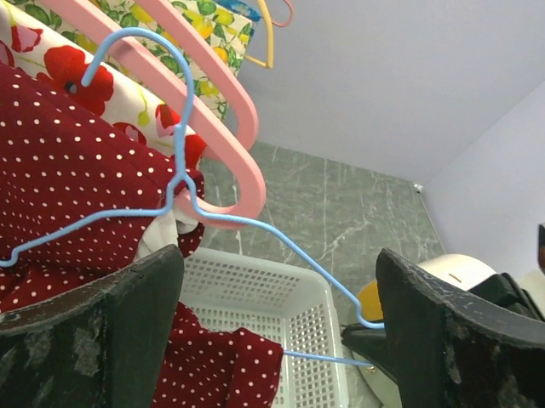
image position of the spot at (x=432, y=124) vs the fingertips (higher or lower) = higher
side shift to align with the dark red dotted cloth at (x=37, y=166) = left by 0.152 meters
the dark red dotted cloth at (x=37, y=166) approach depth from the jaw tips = 0.078 meters
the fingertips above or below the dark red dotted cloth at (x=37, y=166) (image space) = below
